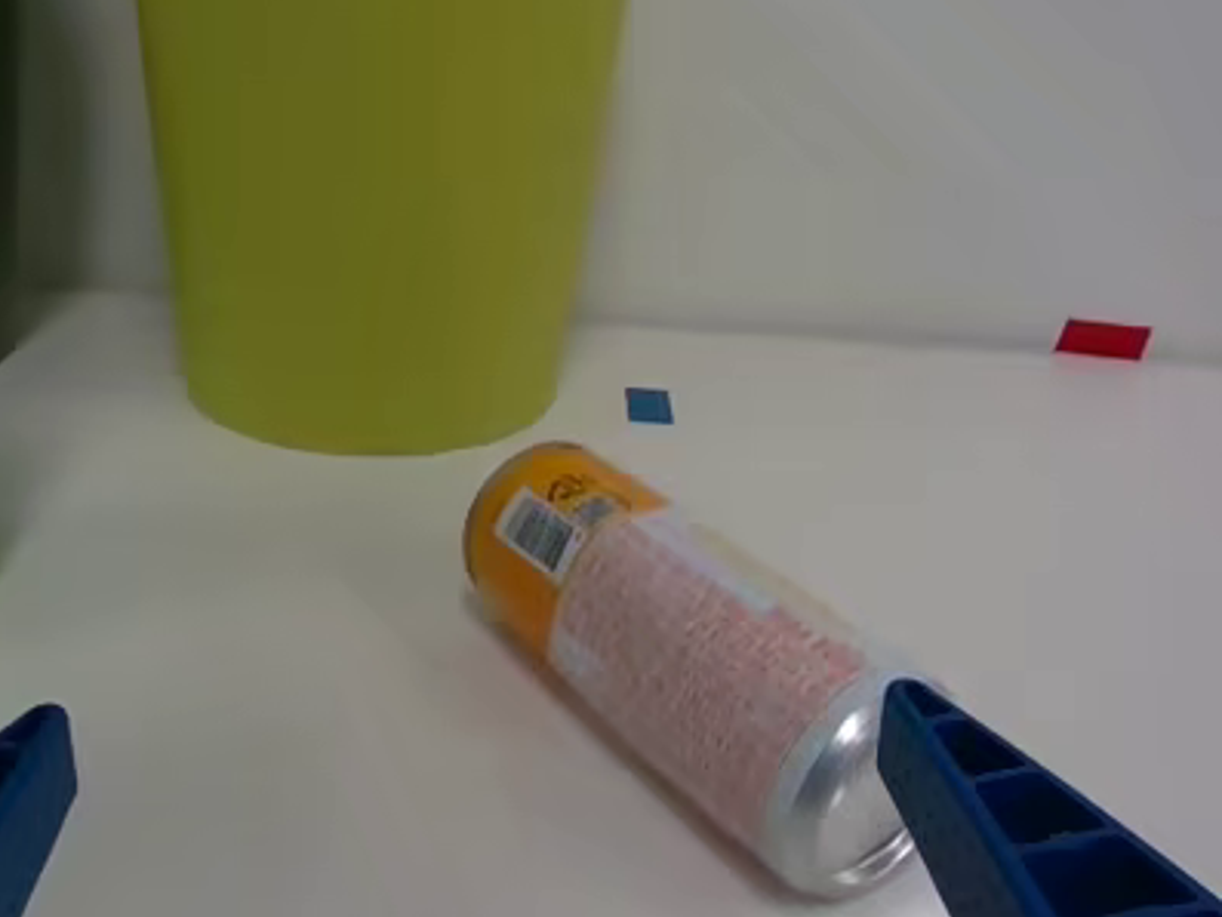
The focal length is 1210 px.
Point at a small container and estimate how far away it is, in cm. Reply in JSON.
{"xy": [743, 693], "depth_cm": 25.3}
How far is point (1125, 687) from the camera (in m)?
0.340
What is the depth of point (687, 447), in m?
0.475
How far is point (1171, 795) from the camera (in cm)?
29.7
